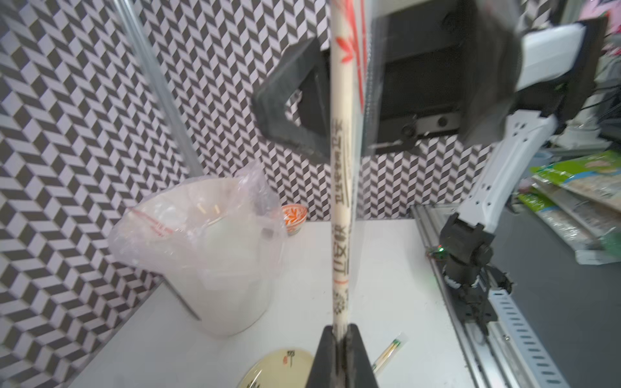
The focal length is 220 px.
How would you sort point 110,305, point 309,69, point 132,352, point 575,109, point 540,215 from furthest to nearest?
point 540,215 → point 110,305 → point 132,352 → point 575,109 → point 309,69

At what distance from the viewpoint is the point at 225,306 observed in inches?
15.42

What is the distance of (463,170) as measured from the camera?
0.658 meters

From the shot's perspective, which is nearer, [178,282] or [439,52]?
[439,52]

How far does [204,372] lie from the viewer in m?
0.386

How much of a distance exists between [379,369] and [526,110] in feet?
1.527

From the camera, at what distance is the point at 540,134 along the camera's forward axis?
1.097ft

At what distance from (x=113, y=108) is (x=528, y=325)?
36.96 inches

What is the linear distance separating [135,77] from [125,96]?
0.198 feet

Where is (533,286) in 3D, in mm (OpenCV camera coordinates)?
(412, 146, 440)

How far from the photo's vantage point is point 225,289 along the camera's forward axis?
36.6 cm

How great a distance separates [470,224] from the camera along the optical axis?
1.328 feet

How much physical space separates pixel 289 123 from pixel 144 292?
0.682m

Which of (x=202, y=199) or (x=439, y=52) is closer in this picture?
(x=439, y=52)

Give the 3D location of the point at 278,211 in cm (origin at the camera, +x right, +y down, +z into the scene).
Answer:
(-9.1, 0.5, 38.8)

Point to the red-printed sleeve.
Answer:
[359,84]

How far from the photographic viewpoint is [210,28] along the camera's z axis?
1.766 ft

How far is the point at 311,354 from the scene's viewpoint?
381mm
